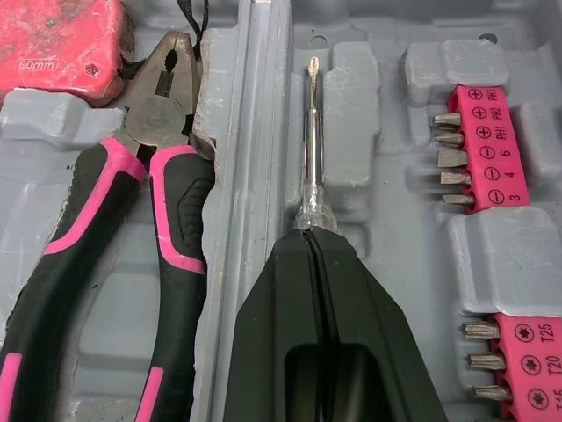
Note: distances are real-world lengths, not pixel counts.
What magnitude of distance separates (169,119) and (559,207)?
0.453ft

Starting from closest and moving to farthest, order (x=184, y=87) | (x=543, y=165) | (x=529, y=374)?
1. (x=529, y=374)
2. (x=543, y=165)
3. (x=184, y=87)

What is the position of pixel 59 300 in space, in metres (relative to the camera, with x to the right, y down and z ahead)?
(-0.068, 0.027, 0.105)

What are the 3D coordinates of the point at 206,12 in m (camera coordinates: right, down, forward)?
(-0.031, -0.083, 0.140)

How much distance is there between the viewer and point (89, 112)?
0.134 meters

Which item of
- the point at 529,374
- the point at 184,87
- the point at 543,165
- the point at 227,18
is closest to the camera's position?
the point at 529,374

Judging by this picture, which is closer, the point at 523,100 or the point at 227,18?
the point at 523,100

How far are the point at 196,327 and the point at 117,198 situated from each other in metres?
0.051

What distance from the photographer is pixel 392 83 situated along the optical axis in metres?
0.135

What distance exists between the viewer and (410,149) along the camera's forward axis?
122 mm

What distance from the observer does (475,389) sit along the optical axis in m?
0.091

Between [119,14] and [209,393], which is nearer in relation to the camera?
[209,393]

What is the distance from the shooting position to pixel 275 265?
76 millimetres

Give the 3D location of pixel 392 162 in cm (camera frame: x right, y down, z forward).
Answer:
(4.0, -1.8, 12.2)

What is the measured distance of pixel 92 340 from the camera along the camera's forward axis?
0.107m

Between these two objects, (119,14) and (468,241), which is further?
(119,14)

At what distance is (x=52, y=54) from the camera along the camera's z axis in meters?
0.135

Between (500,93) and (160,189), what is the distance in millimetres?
122

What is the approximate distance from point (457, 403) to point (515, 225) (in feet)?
0.175

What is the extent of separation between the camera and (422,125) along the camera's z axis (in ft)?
0.401

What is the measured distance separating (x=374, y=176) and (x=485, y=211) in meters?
0.037

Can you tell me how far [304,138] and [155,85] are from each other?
61 mm

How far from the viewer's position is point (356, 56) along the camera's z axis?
0.425 feet
